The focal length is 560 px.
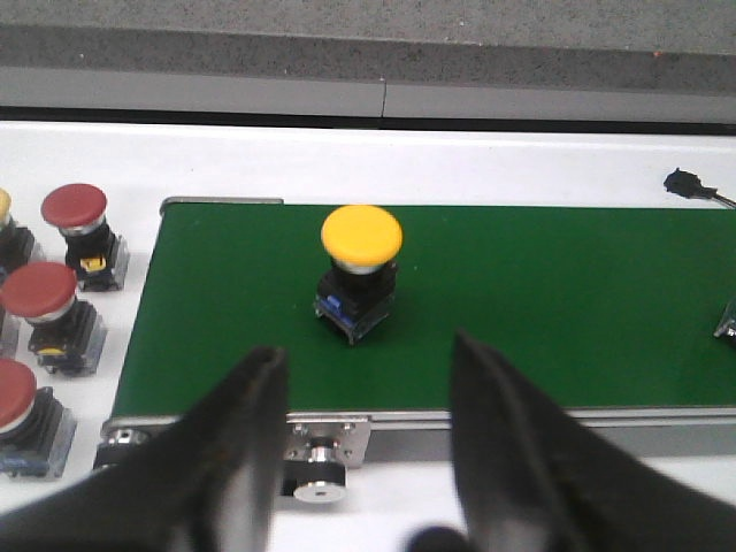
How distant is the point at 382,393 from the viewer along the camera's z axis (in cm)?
29.2

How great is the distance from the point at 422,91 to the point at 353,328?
0.300 meters

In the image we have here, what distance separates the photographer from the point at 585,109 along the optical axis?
54.9 centimetres

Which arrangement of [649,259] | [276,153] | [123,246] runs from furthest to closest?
[276,153], [123,246], [649,259]

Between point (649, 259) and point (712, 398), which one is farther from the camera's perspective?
point (649, 259)

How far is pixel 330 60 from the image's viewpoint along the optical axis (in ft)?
1.582

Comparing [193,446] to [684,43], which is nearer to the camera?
[193,446]

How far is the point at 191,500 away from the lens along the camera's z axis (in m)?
0.065

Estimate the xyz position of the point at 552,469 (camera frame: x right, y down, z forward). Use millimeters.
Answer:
(24, 28, 74)

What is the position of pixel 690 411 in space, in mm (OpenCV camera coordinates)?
(171, 86, 303)

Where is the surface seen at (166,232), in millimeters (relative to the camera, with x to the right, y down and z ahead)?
(-126, -11, 353)

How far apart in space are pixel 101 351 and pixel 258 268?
125 millimetres

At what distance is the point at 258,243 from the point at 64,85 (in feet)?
0.923

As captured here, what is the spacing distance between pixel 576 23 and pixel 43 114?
49.1cm

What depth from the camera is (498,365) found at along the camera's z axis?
0.351 ft

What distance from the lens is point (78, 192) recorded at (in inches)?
14.22

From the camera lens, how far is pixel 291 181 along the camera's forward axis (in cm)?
49.0

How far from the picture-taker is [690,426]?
31.4 centimetres

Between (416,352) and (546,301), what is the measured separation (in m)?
0.089

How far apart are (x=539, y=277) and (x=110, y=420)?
0.826 ft

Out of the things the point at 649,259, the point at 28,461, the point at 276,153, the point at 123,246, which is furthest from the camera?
the point at 276,153

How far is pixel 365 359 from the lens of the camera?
0.304 m

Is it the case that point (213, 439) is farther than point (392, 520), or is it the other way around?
point (392, 520)
